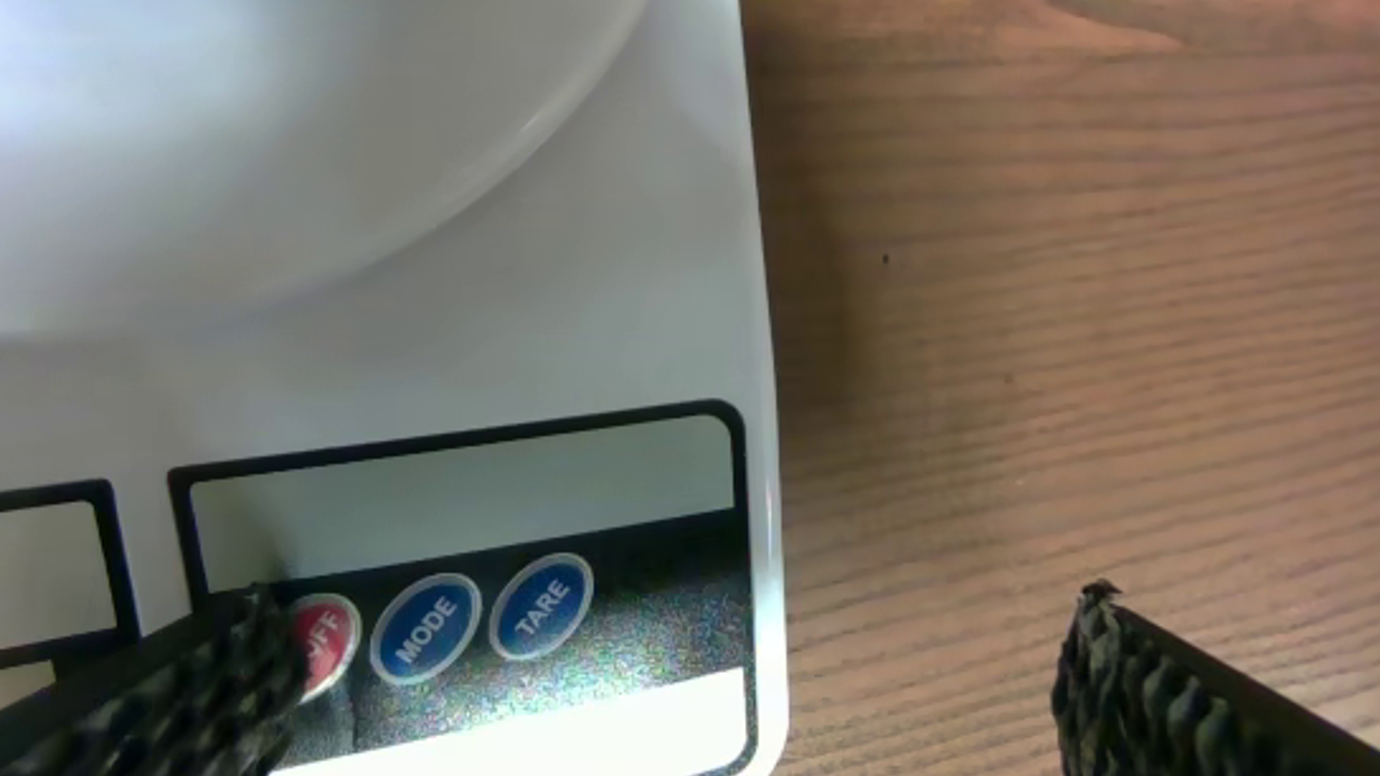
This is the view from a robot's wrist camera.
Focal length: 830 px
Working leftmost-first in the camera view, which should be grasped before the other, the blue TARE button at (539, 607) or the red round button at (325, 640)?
the red round button
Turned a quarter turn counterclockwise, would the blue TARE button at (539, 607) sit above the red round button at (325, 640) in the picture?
yes
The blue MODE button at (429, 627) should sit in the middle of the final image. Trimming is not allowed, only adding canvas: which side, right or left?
left
